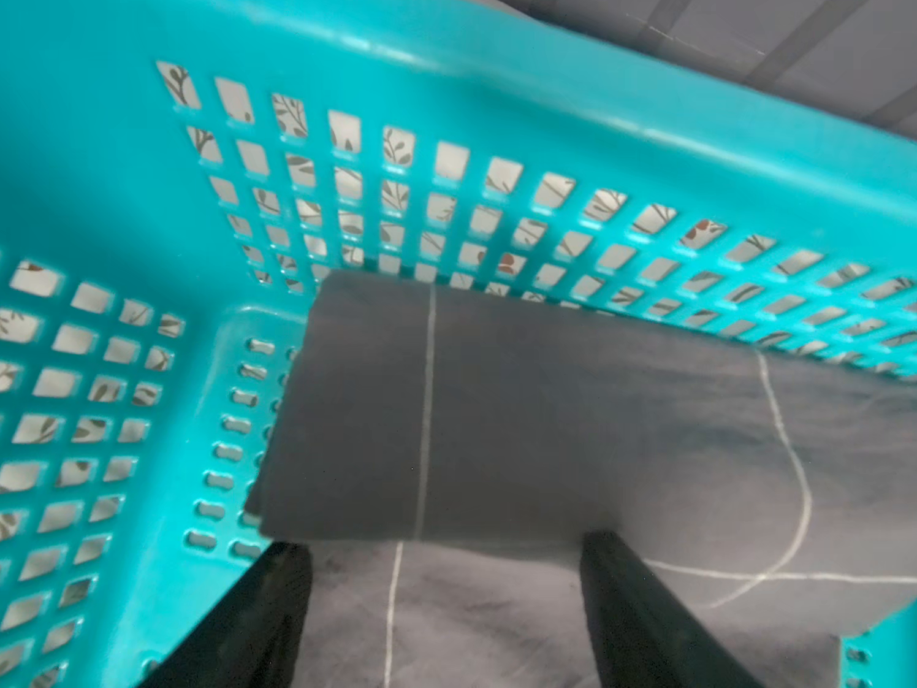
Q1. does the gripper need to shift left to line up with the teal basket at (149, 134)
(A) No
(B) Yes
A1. B

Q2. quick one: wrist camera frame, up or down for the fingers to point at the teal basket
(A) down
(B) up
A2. B

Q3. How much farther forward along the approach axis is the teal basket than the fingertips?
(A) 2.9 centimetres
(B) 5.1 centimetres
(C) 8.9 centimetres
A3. A

